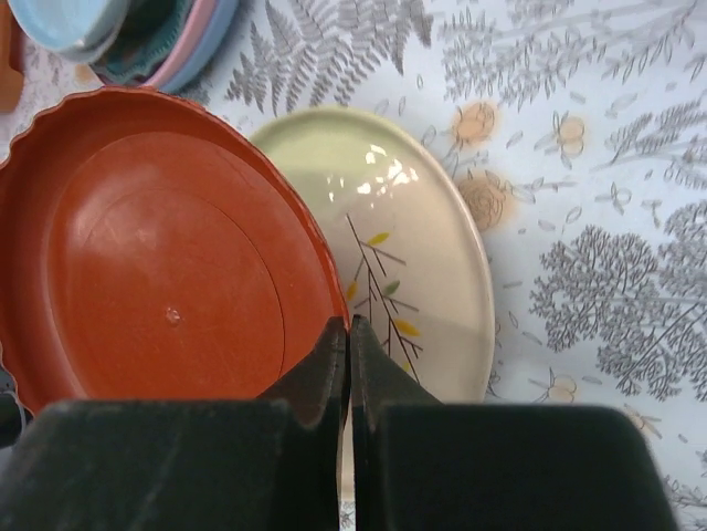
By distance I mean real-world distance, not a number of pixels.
[request] how far is it the point at column 405, row 146 to the point at column 621, row 280
Answer in a sentence.
[reply] The actual distance between the point at column 405, row 146 and the point at column 621, row 280 is close to 11.0 cm.
[request] Which is the closer of the two, the point at column 354, row 409 or the point at column 489, row 239? Answer in a sentence.
[reply] Of the point at column 354, row 409 and the point at column 489, row 239, the one in front from the camera's view is the point at column 354, row 409.
[request] Between the point at column 653, row 288 and the point at column 339, row 326, which is at greater depth? Answer in a sentence.
[reply] Between the point at column 653, row 288 and the point at column 339, row 326, the greater distance from the camera belongs to the point at column 653, row 288.
